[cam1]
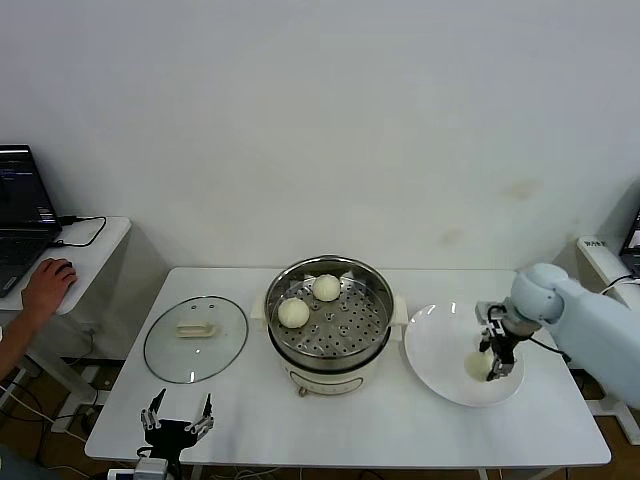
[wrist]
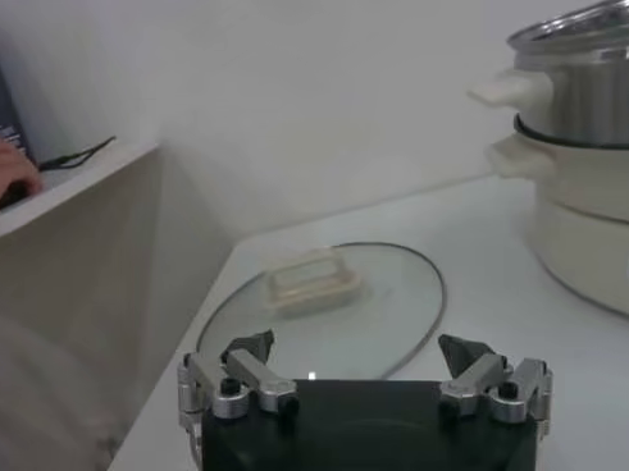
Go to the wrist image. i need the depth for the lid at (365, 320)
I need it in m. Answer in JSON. {"result_m": 0.425}
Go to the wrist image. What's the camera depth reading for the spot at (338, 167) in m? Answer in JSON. {"result_m": 0.682}
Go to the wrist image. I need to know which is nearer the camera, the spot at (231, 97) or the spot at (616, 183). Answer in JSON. {"result": "spot at (616, 183)"}
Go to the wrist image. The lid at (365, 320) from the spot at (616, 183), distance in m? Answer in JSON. {"result_m": 0.248}
